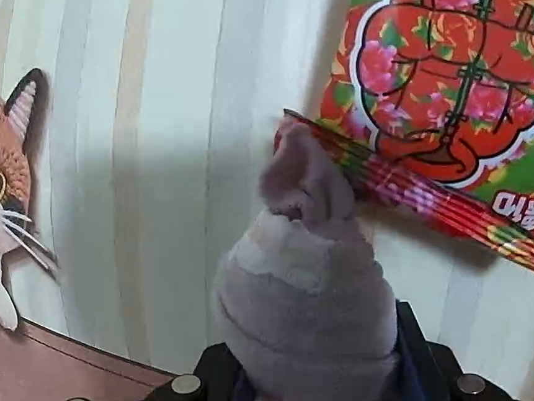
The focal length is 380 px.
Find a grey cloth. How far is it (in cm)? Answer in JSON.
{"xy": [307, 305], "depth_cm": 8.3}
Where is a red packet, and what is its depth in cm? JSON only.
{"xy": [458, 63], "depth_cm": 10.2}
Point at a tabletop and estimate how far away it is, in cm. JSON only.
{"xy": [136, 38], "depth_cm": 11.7}
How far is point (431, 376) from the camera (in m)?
0.076
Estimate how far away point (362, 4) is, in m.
0.102
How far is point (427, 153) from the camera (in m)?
0.111
